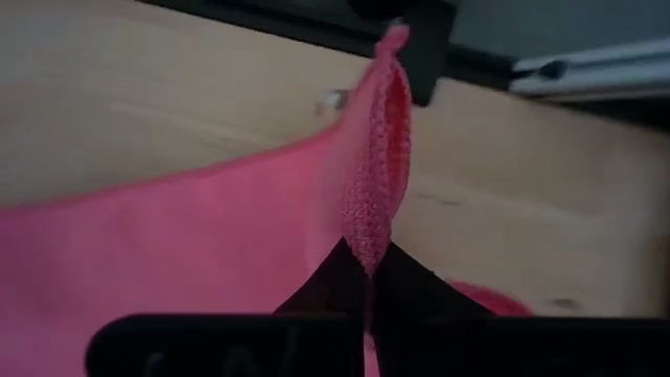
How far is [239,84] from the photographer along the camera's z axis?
18.4 centimetres

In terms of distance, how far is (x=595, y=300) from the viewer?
18.1 centimetres

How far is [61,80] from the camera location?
0.593ft

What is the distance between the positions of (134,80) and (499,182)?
0.206 m

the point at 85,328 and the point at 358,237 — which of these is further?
the point at 85,328

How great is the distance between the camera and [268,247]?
177 mm

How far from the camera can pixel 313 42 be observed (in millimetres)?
186

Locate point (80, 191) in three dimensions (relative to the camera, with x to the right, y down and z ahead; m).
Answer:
(-0.136, 0.000, 0.177)

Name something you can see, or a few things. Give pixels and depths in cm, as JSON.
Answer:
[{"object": "pink towel", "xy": [369, 226], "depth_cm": 9.4}]

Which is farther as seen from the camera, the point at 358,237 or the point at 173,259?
the point at 173,259

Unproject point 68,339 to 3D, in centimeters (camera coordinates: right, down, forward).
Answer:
(-13.6, 7.5, 17.0)

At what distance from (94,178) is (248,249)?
9.0 cm

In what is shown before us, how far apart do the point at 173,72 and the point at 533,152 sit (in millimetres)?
202

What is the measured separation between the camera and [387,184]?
9.5 centimetres

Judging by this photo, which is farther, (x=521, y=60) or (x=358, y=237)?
(x=521, y=60)

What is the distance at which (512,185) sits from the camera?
7.26 inches

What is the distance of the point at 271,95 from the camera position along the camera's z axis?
0.602 feet

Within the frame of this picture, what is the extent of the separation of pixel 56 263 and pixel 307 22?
0.183m
